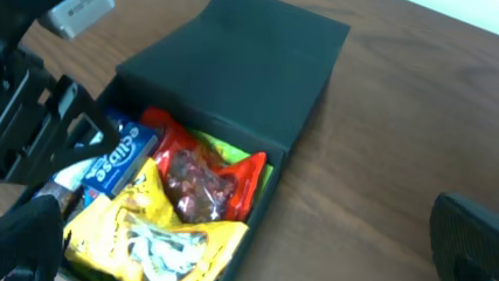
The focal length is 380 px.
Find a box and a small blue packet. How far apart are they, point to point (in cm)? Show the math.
Box: pixel (235, 74), depth ≈ 44.8 cm
Small blue packet: pixel (105, 177), depth ≈ 35.1 cm
Gap across the image ≈ 15.4 cm
Depth gap = 44.8 - 35.1 = 9.7 cm
Total distance = sqrt(gap across the image^2 + depth gap^2) = sqrt(15.4^2 + 9.7^2) = 18.2 cm
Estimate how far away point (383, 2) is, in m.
0.557
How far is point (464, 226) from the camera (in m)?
0.080
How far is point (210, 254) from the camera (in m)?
0.305
